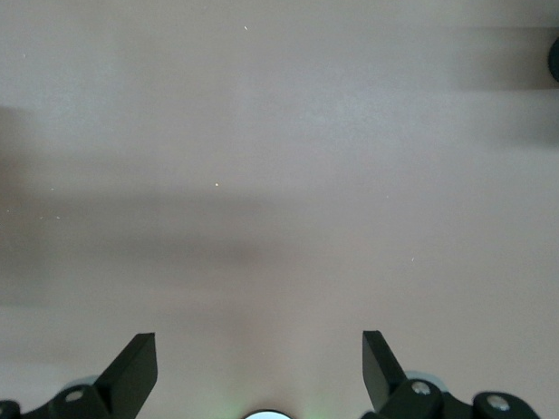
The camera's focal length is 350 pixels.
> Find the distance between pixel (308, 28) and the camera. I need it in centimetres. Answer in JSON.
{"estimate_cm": 58.6}
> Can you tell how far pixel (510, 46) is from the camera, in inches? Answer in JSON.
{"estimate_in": 22.6}
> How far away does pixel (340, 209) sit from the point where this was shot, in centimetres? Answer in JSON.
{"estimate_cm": 63.7}
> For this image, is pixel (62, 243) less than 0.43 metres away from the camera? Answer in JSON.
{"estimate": false}
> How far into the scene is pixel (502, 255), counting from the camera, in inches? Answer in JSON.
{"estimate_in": 25.0}
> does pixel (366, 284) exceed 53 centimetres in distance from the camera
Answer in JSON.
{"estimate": true}
